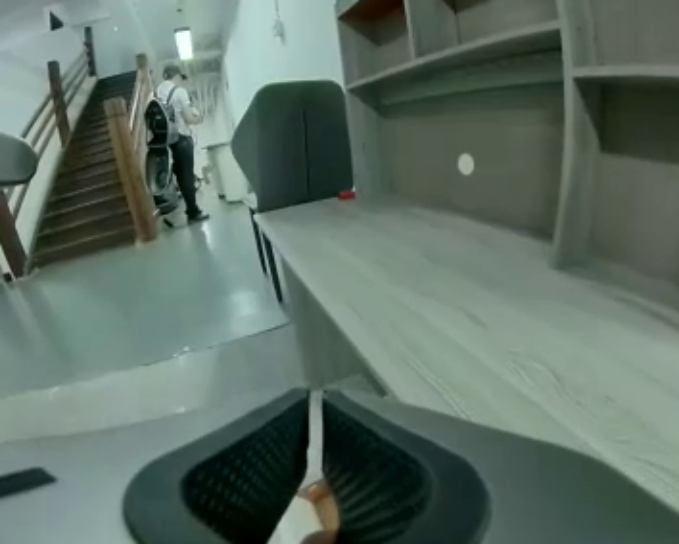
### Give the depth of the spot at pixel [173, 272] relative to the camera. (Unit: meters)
roughly 1.564 m

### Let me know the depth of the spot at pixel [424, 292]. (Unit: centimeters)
roughly 36.2 cm

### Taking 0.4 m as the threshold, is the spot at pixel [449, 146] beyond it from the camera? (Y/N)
Y

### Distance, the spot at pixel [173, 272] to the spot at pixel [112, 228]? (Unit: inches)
roughly 53.6 in

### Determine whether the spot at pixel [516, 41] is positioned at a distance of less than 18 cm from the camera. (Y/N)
N

